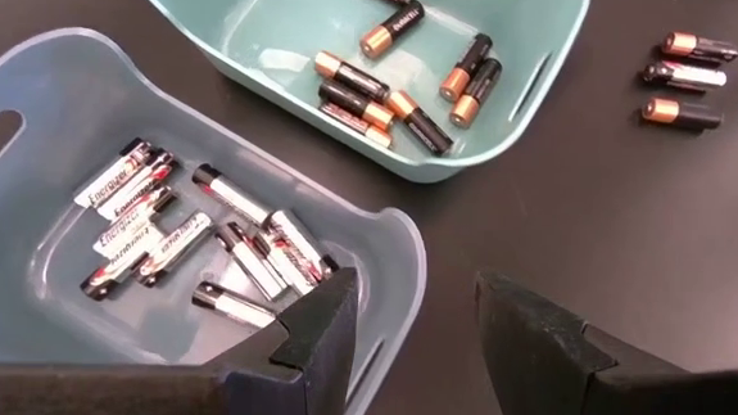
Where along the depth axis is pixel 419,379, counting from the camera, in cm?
23.6 cm
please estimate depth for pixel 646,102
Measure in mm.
291 mm
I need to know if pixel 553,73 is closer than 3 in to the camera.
no
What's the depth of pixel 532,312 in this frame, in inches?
3.1 in
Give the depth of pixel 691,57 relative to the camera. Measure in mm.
297 mm
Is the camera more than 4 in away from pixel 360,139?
yes
